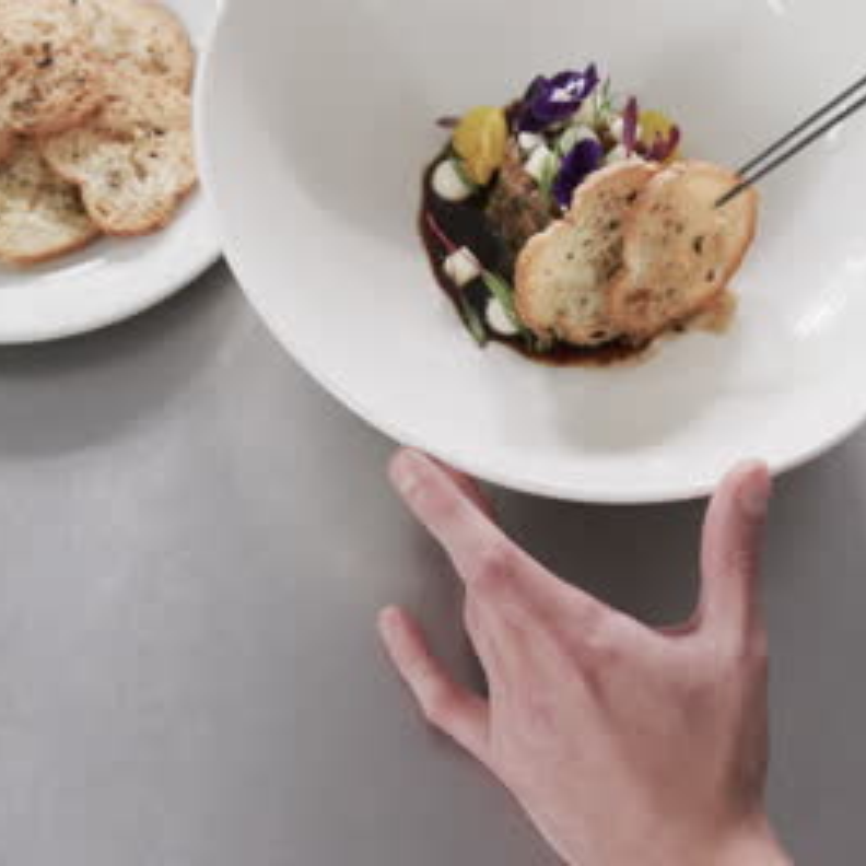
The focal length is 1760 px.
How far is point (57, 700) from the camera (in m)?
0.70
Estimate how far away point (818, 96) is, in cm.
73.0
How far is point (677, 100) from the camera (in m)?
0.76
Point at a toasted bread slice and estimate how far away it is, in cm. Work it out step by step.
Position in the image: (582, 257)
Endpoints: (546, 336), (624, 162)
Span in the image = √((624 − 546)² + (336 − 162)²) = 191 px
True span ≈ 7.5 cm
Depth = focal length × true span ÷ span in the image = 1760 × 7.5 ÷ 191 = 69.1 cm
